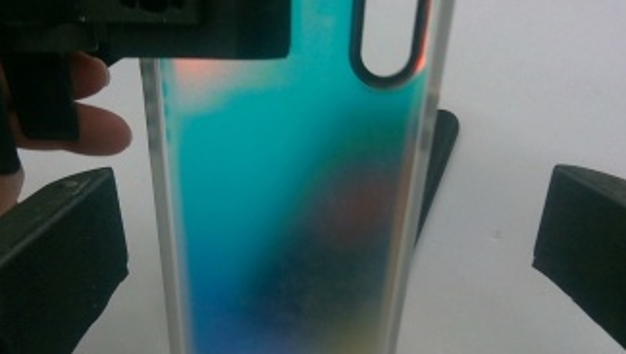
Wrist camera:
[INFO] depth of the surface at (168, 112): 10.5 cm
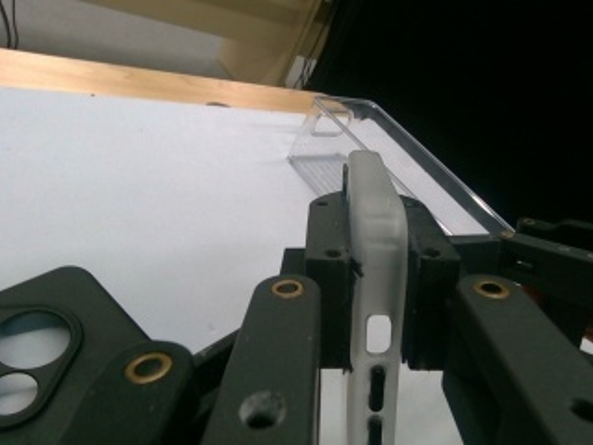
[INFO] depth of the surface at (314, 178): 41.0 cm
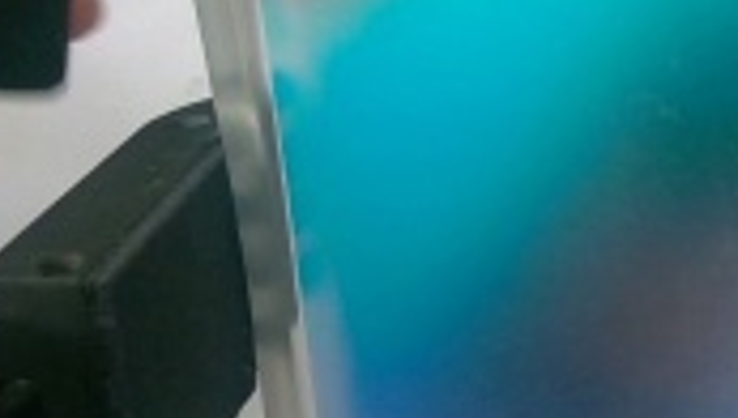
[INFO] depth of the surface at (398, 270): 7.6 cm
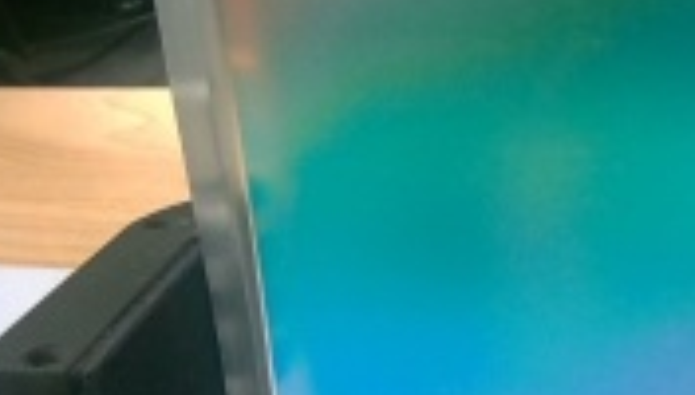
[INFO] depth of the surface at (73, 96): 36.5 cm
